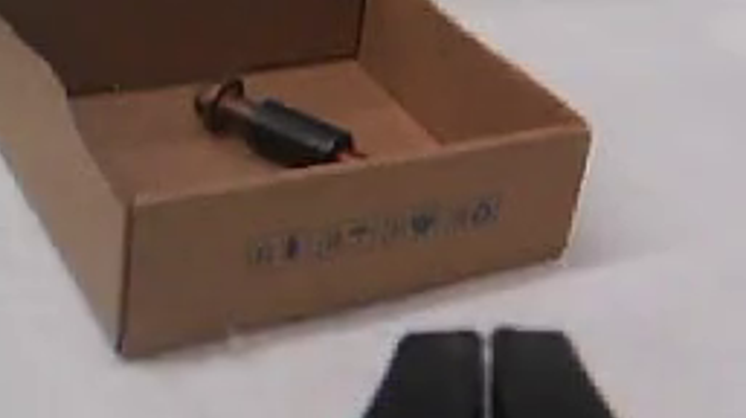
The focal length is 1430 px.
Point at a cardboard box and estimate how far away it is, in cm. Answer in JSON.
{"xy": [358, 253], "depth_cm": 40.3}
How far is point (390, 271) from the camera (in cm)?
41.4
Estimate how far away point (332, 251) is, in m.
0.40
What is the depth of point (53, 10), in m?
0.47
